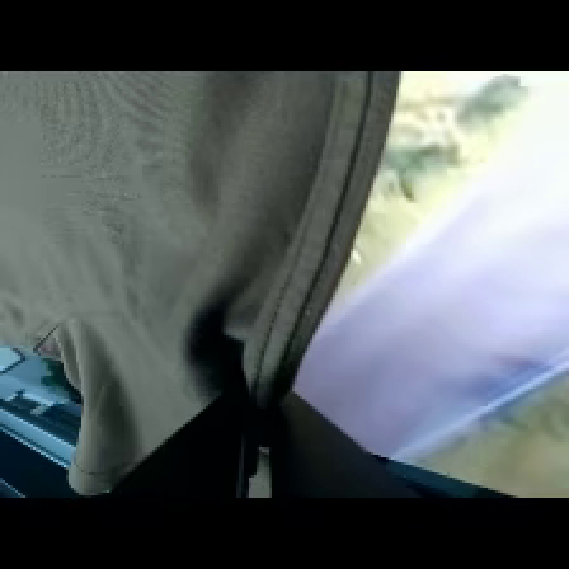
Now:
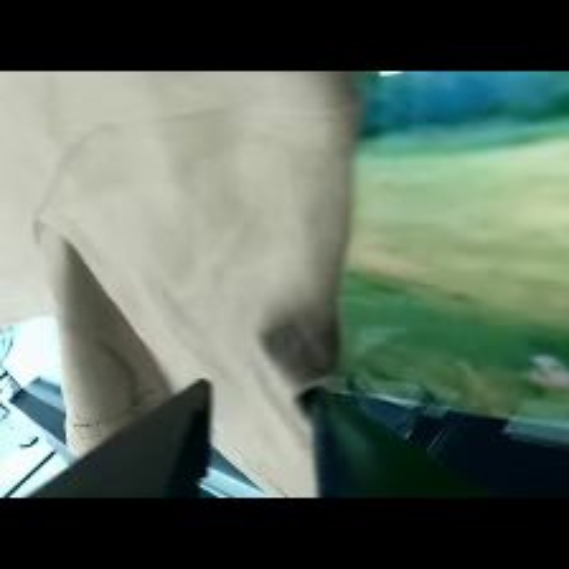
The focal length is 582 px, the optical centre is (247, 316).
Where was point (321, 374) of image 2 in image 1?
moved
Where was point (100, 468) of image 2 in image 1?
on the gripper
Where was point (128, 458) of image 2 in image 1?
on the gripper
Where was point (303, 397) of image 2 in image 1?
moved
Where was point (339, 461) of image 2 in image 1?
on the gripper
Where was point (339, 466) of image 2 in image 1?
on the gripper
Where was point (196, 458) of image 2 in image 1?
on the gripper
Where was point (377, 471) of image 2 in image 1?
on the gripper
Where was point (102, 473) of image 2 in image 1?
on the gripper
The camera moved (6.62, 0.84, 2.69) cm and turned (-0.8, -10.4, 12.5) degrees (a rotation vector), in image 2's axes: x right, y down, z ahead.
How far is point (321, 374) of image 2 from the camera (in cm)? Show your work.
In image 1: it moved, so can't triangulate
Depth by eye ~ 14.7 cm
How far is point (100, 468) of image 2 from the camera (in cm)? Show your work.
In image 1: it moves with the camera, so can't triangulate
Depth by eye ~ 10.6 cm
